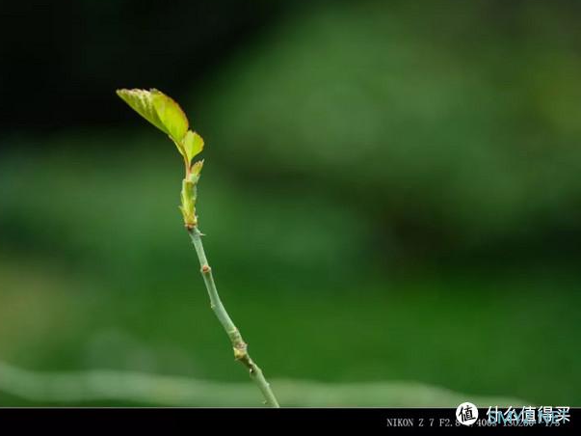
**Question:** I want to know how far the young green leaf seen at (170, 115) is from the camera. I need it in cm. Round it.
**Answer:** I'd say 38 cm.

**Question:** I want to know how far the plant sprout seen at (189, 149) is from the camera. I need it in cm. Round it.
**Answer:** I'd say 40 cm.

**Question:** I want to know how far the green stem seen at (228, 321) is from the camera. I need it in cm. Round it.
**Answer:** I'd say 39 cm.

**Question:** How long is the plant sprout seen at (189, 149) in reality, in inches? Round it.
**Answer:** My estimate is 4 in.

